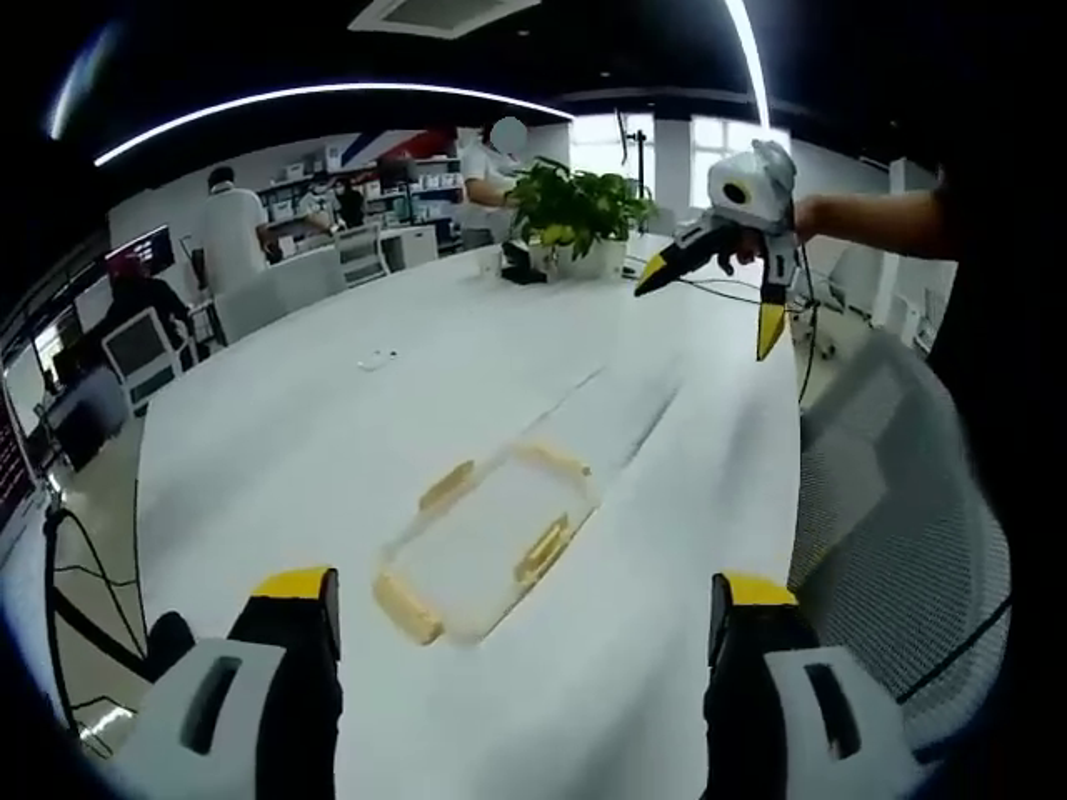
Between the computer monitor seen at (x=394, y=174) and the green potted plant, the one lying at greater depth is the computer monitor.
